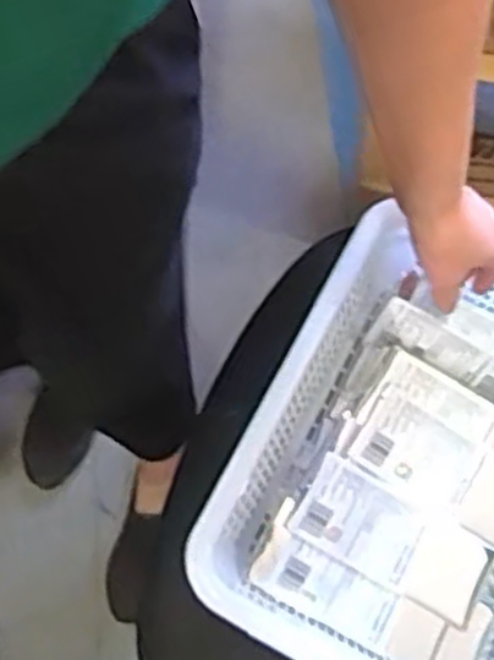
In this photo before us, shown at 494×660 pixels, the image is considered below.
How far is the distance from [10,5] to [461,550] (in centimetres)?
57.8

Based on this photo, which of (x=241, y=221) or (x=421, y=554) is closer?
(x=421, y=554)

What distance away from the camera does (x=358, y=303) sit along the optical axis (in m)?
0.786

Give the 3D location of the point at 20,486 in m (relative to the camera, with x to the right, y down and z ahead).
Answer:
(-0.325, 0.224, 1.326)

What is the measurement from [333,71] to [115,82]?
1.148 meters

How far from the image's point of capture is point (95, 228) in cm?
62.2

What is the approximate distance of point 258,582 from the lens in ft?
2.317

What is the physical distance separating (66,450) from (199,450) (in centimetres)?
53.6

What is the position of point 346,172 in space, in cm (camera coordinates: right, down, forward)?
(16.8, -26.6, 151.3)

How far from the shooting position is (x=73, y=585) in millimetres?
1259

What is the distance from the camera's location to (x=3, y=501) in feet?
4.348

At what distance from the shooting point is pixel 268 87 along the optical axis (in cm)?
150.7

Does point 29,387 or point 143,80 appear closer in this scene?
point 143,80

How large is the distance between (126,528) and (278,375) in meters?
0.651

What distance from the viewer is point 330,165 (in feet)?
4.970

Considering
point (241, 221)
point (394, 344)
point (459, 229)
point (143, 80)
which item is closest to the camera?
point (143, 80)

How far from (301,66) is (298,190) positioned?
216 mm

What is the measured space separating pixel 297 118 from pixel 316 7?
221 millimetres

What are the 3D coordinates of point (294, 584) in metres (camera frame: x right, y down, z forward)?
(0.037, 0.196, 0.704)

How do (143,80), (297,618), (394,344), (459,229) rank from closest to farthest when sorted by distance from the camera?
1. (143,80)
2. (459,229)
3. (297,618)
4. (394,344)

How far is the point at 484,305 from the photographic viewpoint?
786mm

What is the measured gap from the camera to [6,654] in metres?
1.250

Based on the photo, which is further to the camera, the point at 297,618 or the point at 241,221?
the point at 241,221
